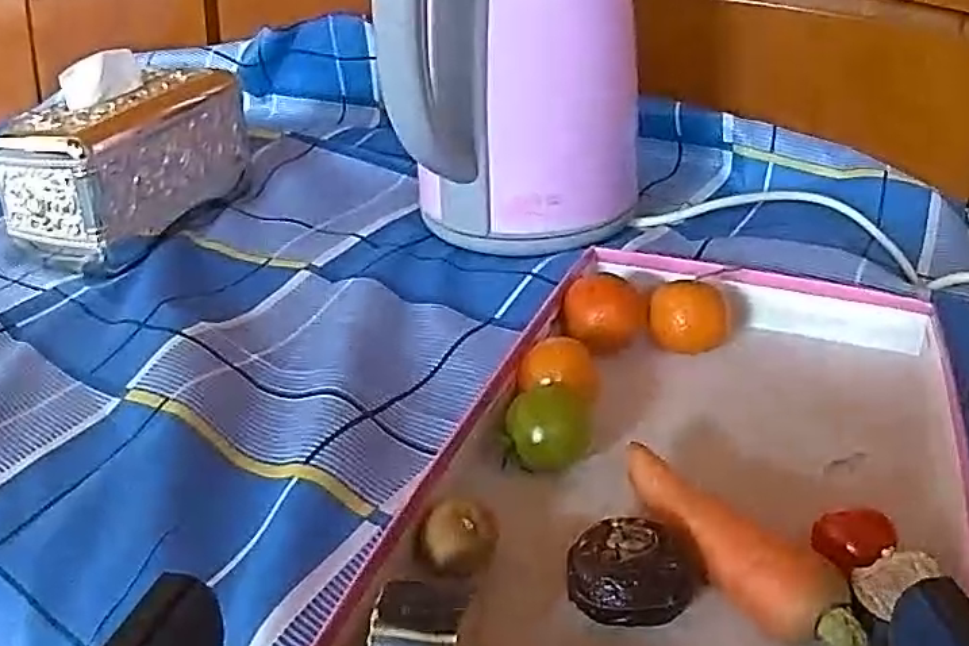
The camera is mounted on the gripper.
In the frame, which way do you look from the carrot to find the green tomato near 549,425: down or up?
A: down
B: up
B

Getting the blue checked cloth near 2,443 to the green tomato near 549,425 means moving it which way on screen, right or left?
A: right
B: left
A

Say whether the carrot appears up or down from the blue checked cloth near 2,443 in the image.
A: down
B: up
A

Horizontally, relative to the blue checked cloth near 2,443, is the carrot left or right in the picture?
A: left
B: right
B

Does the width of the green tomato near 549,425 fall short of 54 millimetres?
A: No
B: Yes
B

